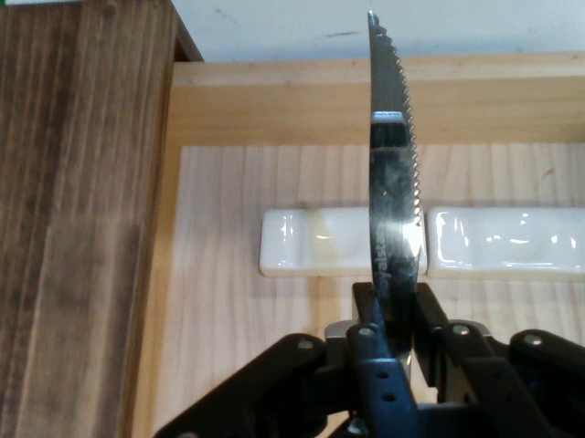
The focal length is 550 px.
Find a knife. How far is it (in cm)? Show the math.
Position in the image: (395, 204)
Opposite edges: (369, 185), (417, 183)
Size in the image = sqrt((417 - 369)**2 + (185 - 183)**2) = 48 px
Actual size ~ 1.4 cm
Distance from the camera = focal length * actual size / size in the image = 550 * 1.4 / 48 = 16.0 cm
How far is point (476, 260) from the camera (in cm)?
34.4
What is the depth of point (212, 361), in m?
0.367
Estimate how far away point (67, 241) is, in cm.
27.9
